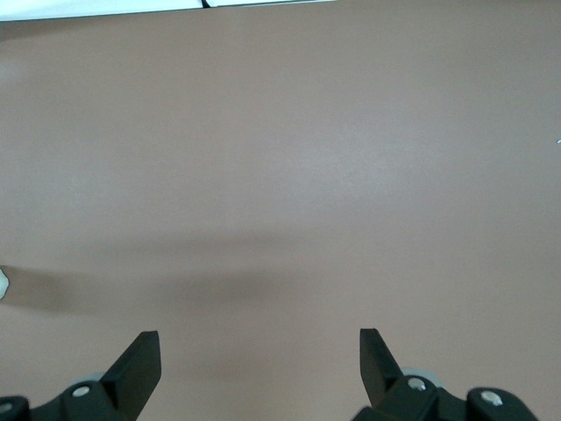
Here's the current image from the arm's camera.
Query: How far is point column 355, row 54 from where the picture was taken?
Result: About 0.584 m.
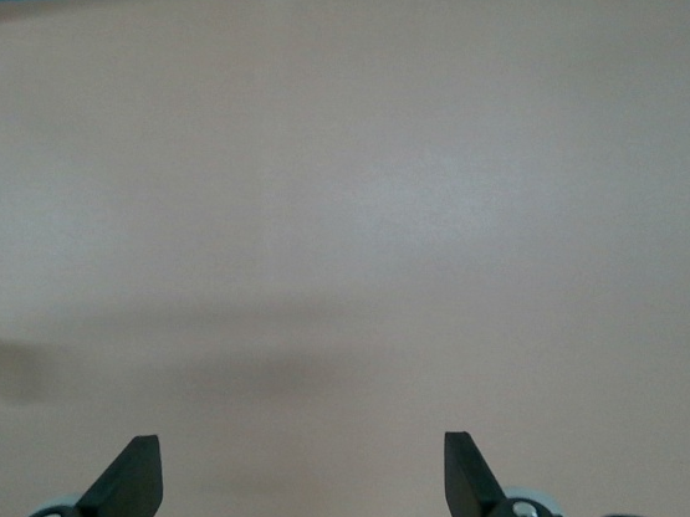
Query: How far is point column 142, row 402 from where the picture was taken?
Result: About 0.643 m.
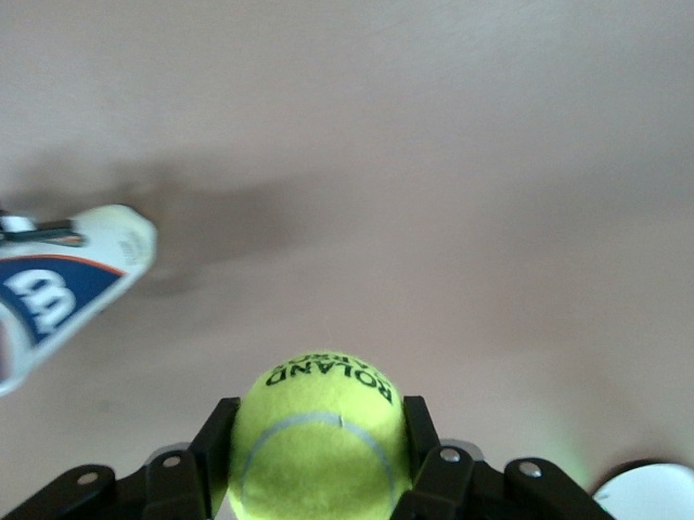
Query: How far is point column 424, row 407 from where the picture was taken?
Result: About 0.145 m.
